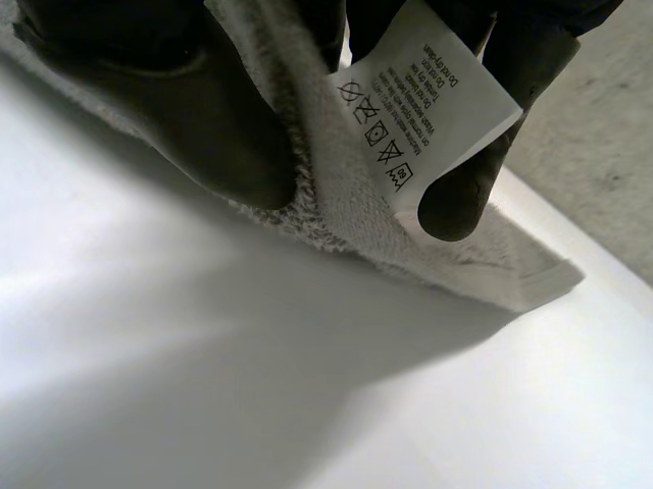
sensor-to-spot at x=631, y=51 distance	505 mm
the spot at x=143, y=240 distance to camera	143 mm
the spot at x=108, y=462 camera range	93 mm
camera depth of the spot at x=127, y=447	97 mm
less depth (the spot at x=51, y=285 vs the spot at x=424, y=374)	the spot at x=51, y=285
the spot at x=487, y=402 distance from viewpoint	171 mm
